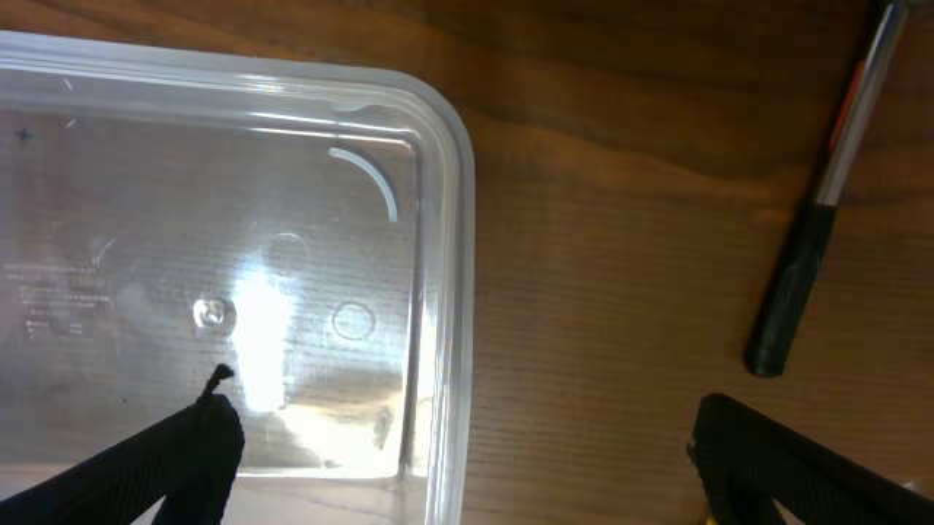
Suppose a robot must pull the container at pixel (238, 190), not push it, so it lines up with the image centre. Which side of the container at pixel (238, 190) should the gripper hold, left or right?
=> right
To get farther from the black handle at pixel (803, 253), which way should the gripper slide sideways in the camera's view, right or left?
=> left
